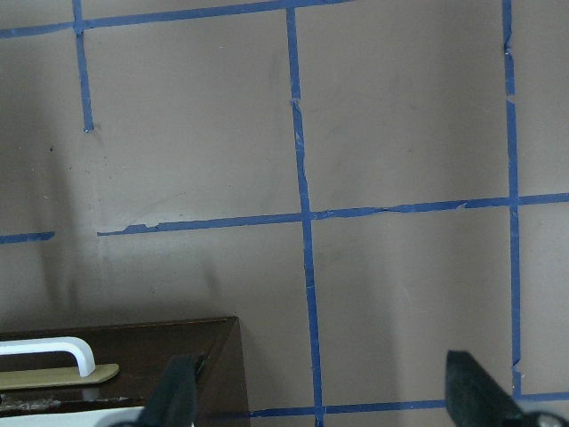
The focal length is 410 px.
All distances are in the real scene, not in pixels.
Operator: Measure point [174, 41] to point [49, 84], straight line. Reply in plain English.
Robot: Straight line: 156 mm.
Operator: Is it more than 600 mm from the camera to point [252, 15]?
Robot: nope
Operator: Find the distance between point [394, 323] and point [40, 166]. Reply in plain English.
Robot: Estimated: 459 mm.
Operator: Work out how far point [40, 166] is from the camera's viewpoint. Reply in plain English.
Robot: Roughly 490 mm.
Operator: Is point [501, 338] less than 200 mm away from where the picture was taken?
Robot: nope
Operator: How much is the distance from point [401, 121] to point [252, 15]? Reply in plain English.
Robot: Around 206 mm, point to point.
